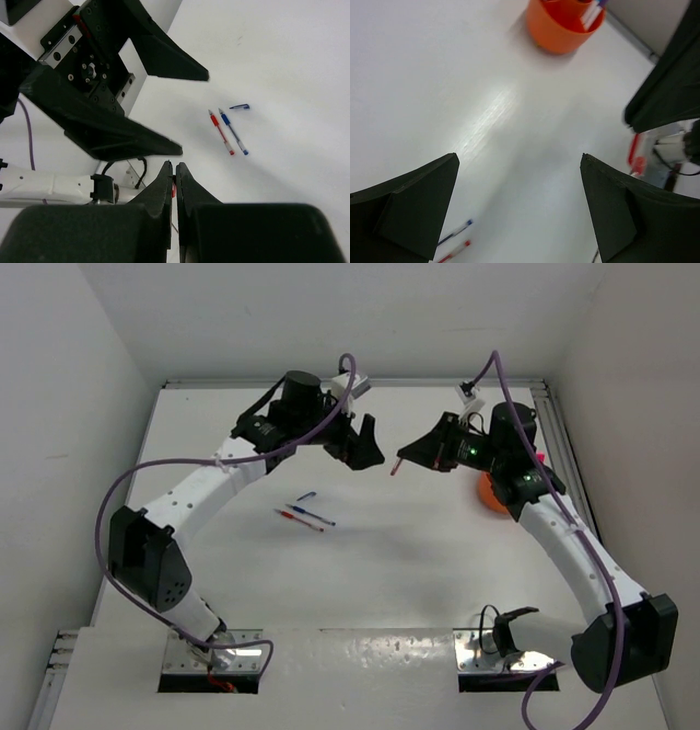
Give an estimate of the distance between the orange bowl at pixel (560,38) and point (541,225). About 0.357 metres.
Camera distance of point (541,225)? Around 0.400 metres.
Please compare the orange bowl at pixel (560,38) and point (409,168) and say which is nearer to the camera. Point (409,168) sits closer.
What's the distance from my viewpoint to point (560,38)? Approximately 0.409 metres.
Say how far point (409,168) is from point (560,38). Best guess: 0.358 metres.
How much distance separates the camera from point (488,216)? The camera is 0.373 metres from point (488,216).
